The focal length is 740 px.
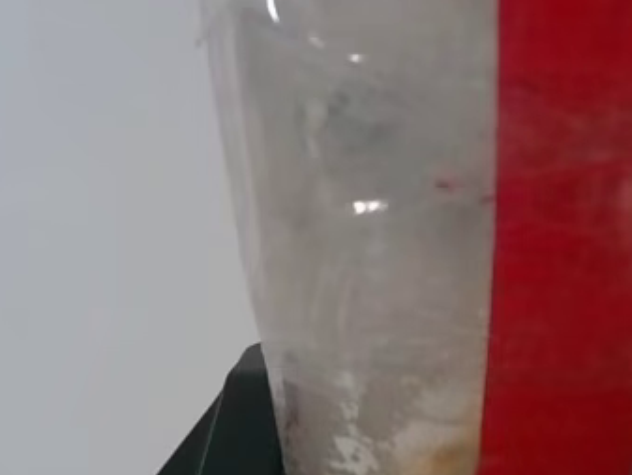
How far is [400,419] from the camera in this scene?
0.192ft

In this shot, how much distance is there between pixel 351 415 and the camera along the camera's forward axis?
0.197ft

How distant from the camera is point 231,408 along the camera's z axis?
74 mm

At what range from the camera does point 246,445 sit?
70 millimetres

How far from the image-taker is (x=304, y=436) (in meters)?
0.06

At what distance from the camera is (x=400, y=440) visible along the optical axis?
5.9 cm

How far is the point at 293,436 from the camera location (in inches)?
2.59

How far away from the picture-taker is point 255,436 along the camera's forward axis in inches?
2.77
